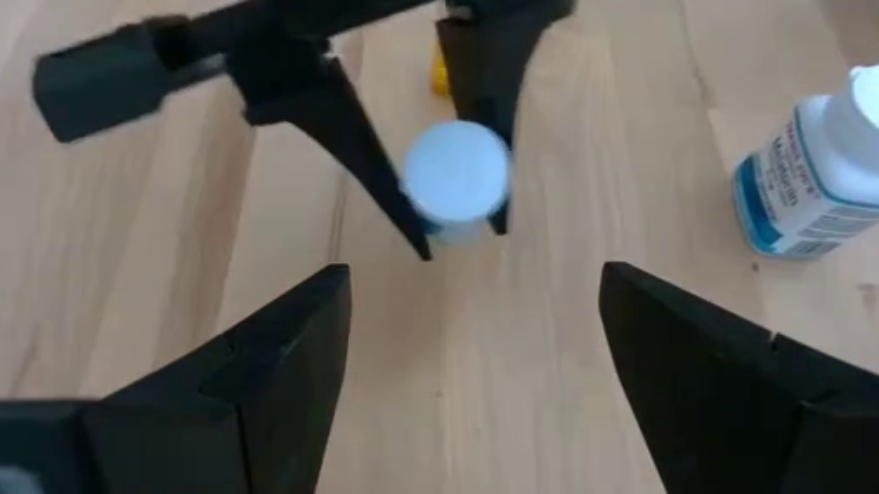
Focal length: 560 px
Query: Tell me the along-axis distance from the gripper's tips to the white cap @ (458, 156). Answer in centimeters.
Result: 3.9
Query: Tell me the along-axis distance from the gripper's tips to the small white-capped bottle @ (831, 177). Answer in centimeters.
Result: 10.5
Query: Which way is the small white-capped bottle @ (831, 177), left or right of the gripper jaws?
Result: right
